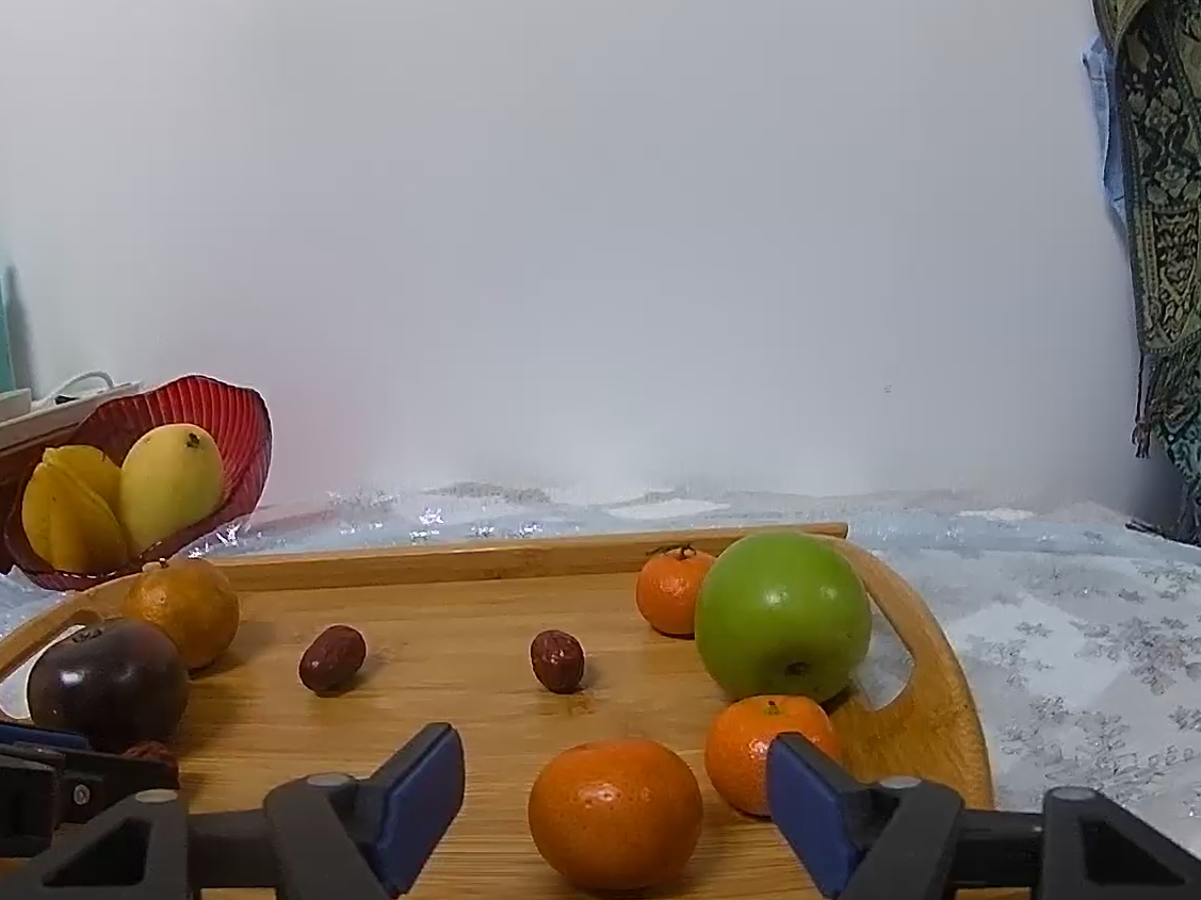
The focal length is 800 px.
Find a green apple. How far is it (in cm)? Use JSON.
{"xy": [783, 607], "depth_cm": 23.2}
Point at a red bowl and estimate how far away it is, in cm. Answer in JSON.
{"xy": [239, 420], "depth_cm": 52.0}
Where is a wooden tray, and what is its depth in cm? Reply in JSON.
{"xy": [452, 622], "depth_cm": 33.9}
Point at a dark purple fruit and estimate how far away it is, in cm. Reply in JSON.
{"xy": [114, 685], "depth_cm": 22.2}
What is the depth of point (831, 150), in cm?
55.6
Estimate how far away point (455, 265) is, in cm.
62.5
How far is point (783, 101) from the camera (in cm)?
54.6
